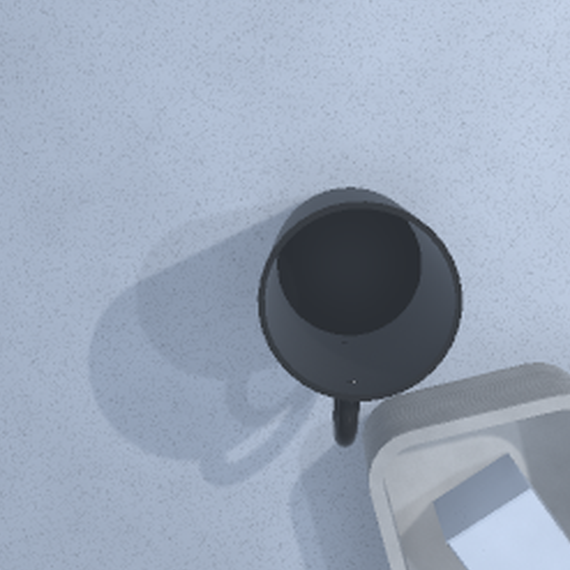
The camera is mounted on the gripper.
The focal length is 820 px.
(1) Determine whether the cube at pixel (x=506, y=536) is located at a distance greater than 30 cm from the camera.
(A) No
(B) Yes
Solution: B
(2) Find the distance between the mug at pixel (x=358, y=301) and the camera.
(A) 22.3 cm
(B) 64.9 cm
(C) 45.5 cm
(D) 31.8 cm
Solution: C
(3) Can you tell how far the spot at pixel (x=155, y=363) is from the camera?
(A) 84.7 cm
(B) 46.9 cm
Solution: B
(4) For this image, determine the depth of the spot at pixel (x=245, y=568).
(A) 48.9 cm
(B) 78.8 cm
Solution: A
